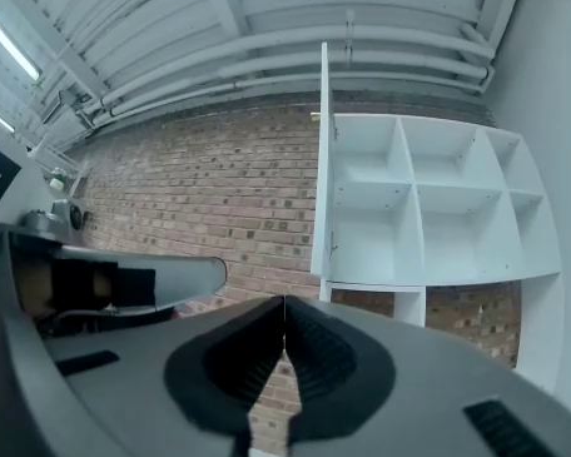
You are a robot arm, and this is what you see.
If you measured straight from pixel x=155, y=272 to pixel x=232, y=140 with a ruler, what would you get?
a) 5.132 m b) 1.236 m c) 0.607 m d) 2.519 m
b

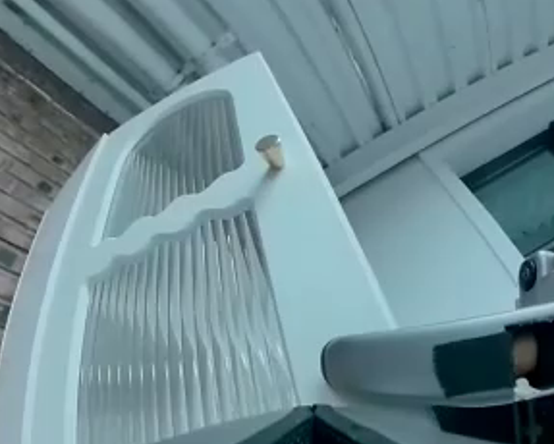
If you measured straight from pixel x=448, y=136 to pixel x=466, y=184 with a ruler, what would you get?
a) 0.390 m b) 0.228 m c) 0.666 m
a

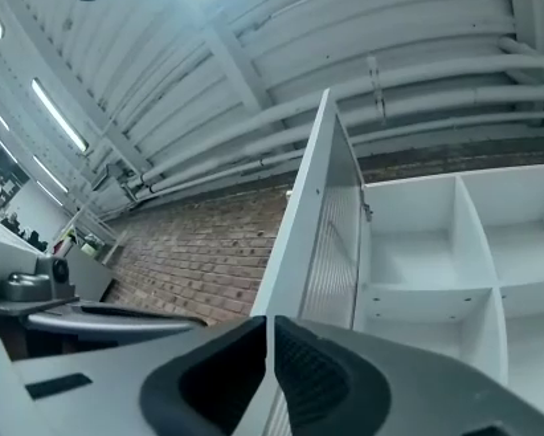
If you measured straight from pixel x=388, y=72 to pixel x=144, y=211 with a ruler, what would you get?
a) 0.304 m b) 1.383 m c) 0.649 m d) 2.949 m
d

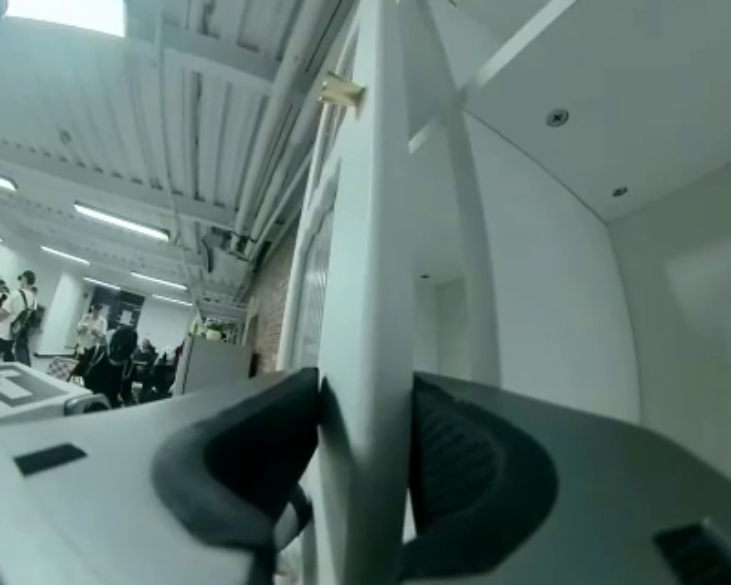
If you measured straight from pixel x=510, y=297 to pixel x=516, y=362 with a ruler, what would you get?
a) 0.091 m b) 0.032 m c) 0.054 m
b

